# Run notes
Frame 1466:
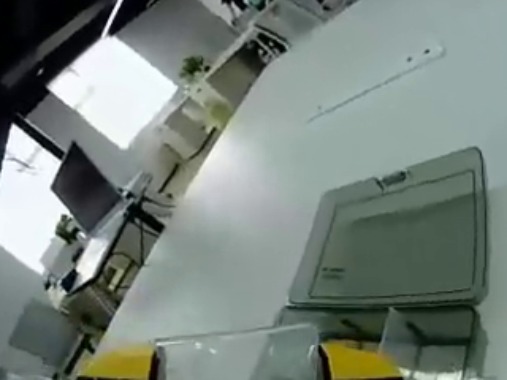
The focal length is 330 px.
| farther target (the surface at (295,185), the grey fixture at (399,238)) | the surface at (295,185) |
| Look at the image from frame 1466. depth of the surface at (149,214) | 42.0 inches |
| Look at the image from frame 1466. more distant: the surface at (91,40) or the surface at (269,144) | the surface at (91,40) |
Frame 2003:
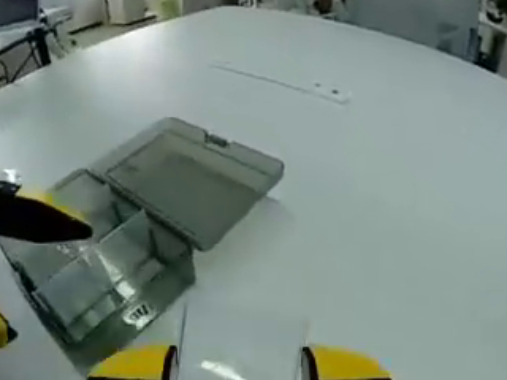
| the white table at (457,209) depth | 13.2 inches |
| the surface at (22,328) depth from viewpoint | 8.5 inches |
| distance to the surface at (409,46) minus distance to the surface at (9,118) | 14.1 inches |
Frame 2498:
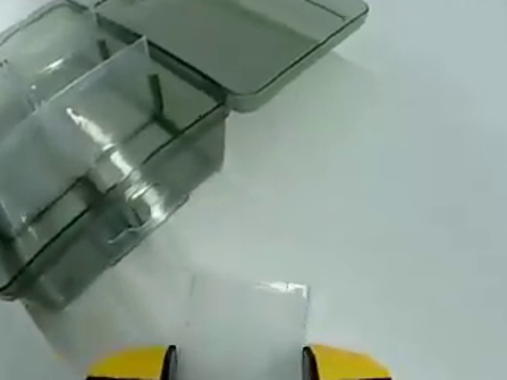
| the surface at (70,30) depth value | 7.3 inches |
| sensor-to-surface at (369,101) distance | 7.8 inches |
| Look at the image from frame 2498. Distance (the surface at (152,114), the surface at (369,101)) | 5.2 inches |
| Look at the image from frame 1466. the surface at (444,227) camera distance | 8.1 inches |
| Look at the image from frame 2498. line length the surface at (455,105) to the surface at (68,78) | 10.2 inches |
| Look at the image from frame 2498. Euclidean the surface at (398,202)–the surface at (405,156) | 1.3 inches |
